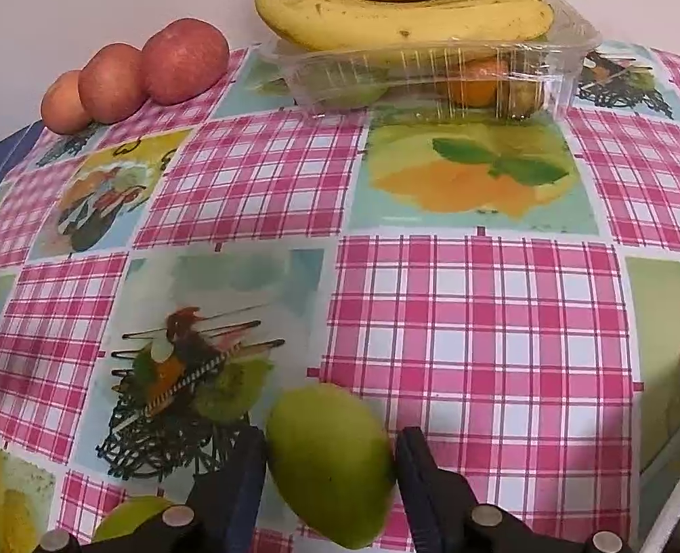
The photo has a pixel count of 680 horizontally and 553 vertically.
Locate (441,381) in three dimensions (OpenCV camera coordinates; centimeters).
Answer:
(3.8, 3.8, 14.5)

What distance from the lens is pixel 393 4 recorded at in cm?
20.3

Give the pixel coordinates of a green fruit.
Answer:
(330, 465)

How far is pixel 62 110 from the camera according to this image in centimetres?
33.1

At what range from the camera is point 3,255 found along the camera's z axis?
27.1 centimetres

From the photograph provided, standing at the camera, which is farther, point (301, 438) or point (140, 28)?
point (140, 28)

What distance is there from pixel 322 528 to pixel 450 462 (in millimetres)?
51

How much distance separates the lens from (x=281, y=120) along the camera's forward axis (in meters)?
0.264

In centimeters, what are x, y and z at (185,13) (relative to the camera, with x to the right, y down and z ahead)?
(-14.9, -27.0, 33.7)

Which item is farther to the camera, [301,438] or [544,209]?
[544,209]

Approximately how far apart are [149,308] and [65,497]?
0.355 ft

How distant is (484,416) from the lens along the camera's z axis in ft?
0.445

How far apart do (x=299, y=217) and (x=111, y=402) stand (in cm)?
12.9

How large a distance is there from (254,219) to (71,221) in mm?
161

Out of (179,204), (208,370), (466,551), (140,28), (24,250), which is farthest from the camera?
(140,28)

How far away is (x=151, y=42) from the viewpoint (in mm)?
289

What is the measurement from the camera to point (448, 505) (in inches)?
3.06

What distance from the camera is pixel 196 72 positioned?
0.299 m

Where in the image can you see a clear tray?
(564, 63)
